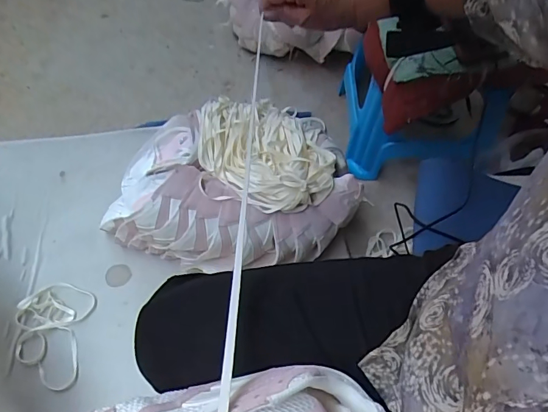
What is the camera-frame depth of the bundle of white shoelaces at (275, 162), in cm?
77.3
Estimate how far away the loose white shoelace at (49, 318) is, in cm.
76.4
